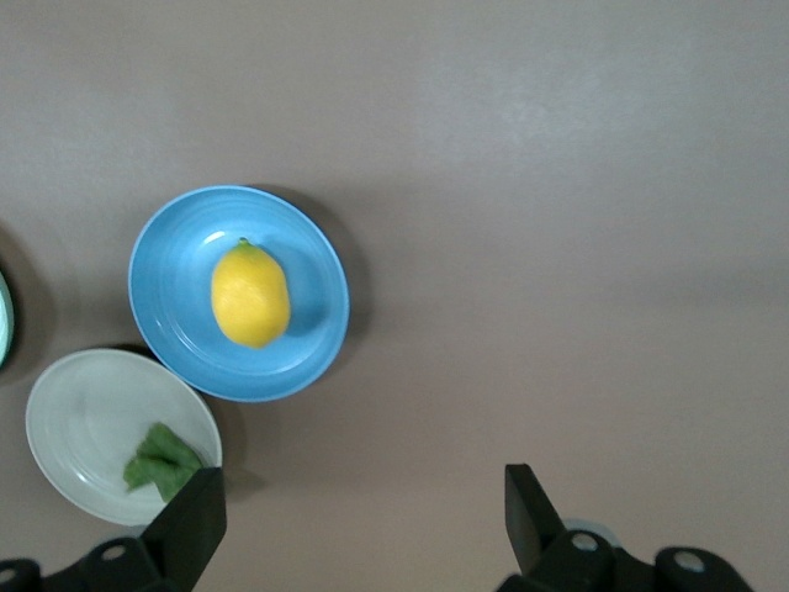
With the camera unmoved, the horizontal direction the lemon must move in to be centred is right.
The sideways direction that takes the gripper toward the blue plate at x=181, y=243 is left.
